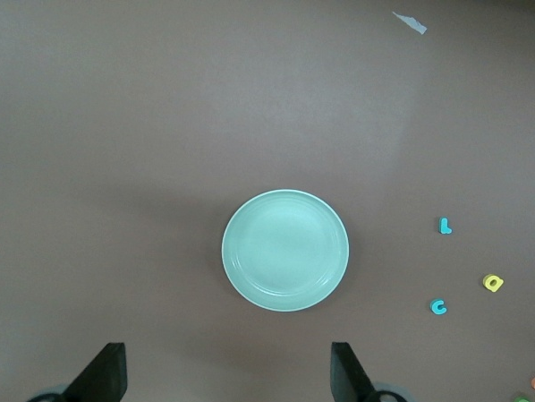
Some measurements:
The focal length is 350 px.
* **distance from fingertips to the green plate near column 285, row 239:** 401 mm
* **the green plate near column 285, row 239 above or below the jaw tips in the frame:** above
